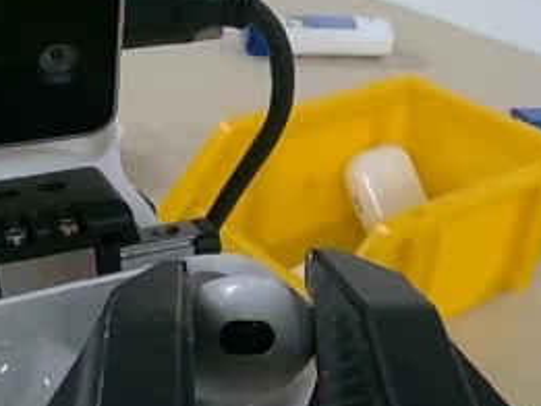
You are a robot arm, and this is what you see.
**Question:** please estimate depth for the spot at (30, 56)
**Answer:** ~15.9 cm

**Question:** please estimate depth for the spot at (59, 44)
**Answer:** ~16.0 cm

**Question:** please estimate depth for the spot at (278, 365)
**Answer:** ~9.4 cm

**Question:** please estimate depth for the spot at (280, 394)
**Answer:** ~10.2 cm

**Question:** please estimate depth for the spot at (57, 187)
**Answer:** ~17.9 cm

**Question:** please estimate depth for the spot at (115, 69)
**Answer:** ~17.1 cm

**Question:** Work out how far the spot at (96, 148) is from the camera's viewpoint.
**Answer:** ~18.4 cm

